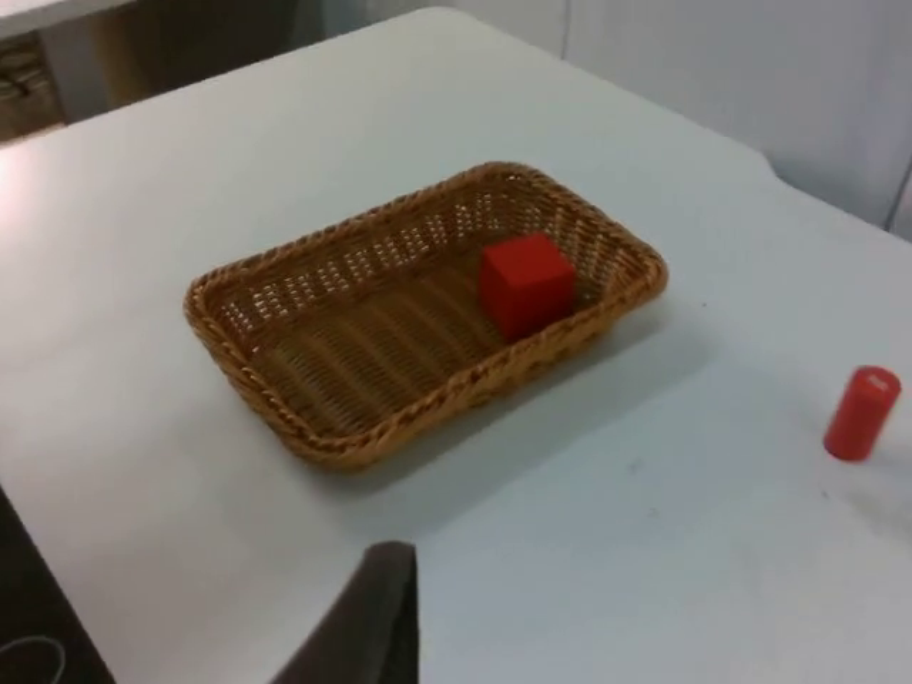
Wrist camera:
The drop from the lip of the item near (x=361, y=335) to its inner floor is 0.051 metres.
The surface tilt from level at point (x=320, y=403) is 0 deg.
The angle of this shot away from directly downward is 48 deg.
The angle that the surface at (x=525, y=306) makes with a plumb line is 2 deg.
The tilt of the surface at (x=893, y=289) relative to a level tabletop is 0 deg.
